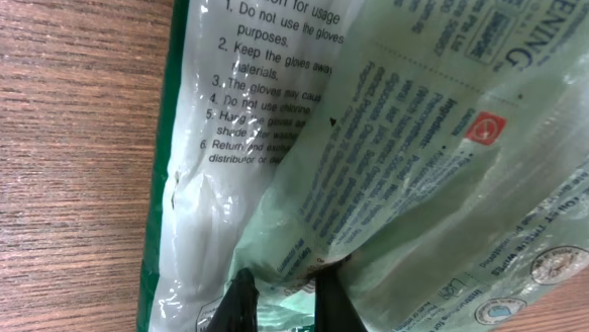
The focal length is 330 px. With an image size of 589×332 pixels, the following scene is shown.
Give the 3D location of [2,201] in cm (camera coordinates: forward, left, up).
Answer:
(7.4, 6.7, -0.8)

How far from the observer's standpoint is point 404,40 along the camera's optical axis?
6.9 centimetres

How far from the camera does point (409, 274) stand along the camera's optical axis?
93 millimetres

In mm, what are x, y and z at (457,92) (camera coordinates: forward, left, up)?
(68, -34, 15)

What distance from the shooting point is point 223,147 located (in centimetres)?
8.0

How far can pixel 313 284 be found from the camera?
0.087 m

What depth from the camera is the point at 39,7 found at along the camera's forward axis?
2.44 inches

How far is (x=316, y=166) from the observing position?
0.266 ft

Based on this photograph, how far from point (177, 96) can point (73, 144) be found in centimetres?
2.6

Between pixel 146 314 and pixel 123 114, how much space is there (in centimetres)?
5.9

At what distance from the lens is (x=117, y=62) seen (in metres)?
0.070

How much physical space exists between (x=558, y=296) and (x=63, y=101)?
0.837ft

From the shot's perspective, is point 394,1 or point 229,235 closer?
point 394,1

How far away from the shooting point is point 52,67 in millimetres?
66

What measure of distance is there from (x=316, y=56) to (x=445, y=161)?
0.038 m

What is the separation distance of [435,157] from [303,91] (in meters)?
0.034

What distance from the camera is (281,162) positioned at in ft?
0.287

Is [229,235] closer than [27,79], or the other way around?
[27,79]

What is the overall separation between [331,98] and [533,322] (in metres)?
0.211

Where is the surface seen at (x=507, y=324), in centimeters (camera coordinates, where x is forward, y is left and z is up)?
(18.6, -12.3, -9.1)
